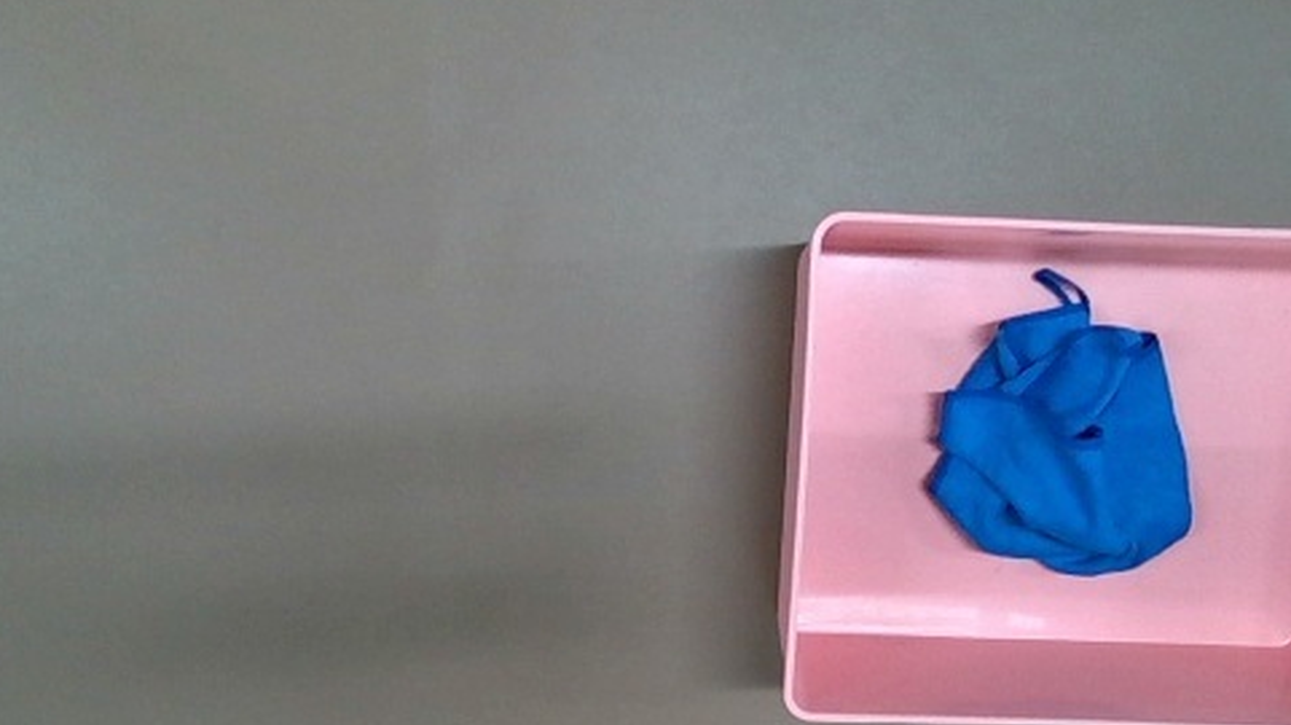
The cloth is how far from the camera? Answer: That's 21.1 inches.
check: width of the cloth < 3 inches? Answer yes or no. Answer: No.
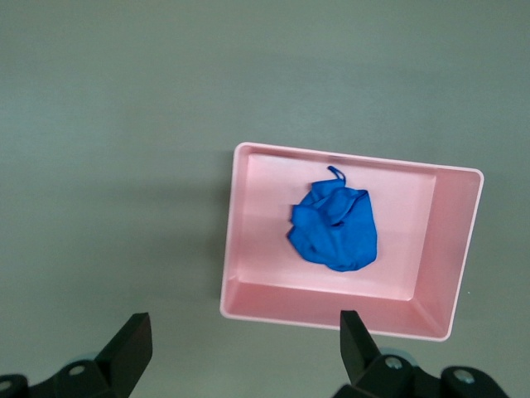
The cloth is how far from the camera? Answer: That's 18.6 inches.
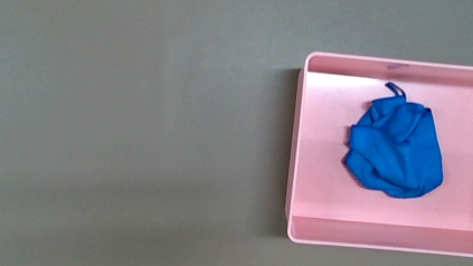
The cloth is how far from the camera? Answer: That's 23.5 inches.
